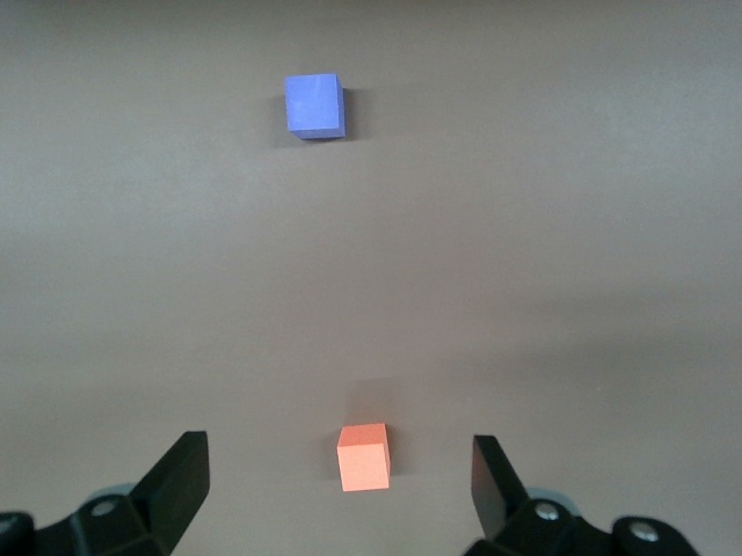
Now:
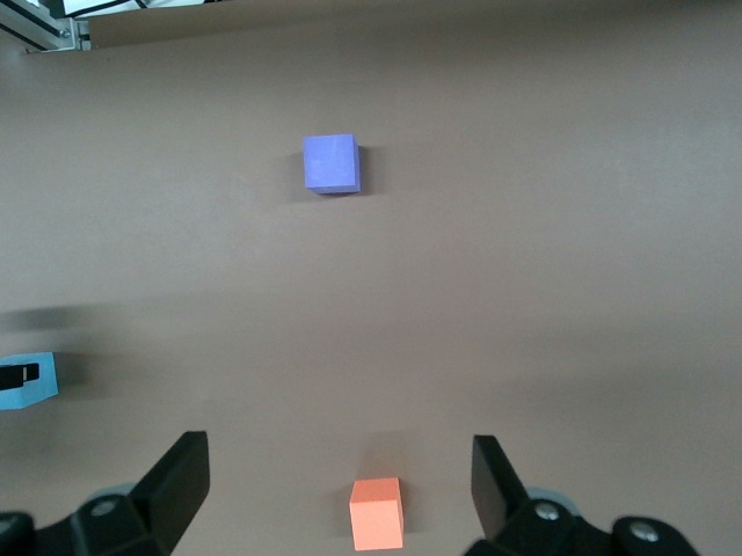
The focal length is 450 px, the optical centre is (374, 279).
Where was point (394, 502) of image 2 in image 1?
[381, 446]
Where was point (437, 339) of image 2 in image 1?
[423, 288]
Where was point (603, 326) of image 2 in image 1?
[588, 273]
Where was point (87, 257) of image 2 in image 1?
[65, 206]
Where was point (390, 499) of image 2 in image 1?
[376, 443]
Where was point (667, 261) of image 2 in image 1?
[654, 208]
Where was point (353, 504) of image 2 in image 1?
[340, 448]
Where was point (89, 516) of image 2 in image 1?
on the gripper
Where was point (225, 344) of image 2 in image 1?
[210, 294]
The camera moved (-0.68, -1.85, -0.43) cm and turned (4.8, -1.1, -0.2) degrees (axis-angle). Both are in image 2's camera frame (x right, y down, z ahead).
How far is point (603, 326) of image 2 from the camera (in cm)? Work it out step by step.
In image 1: (588, 273)
Lens distortion: small
Corrected for the turn = (588, 273) rotated by (-4.8, 1.1, 0.2) degrees = (599, 312)
Parallax in y = 312 - 326 = -14 px
Pixels from centre = 312 - 279 = 33 px
Depth = (focal length · move down - pixels from centre · move ahead) / parallax = (450 · (-1.85) - 33 · (-0.43)) / (-14) = (-832.5 - (-14.19)) / (-14) = -818.31 / (-14) = 58.5 cm
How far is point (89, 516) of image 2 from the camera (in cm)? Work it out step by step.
In image 1: it moves with the camera, so can't triangulate
Estimated depth ≈ 10.1 cm
